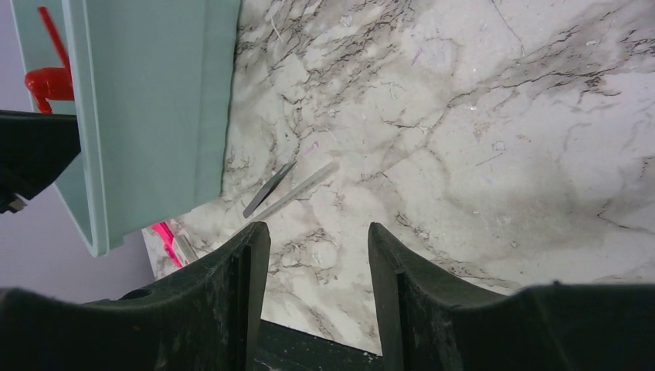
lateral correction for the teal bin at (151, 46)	Left.
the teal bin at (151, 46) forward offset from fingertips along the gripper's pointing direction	17.4 centimetres.
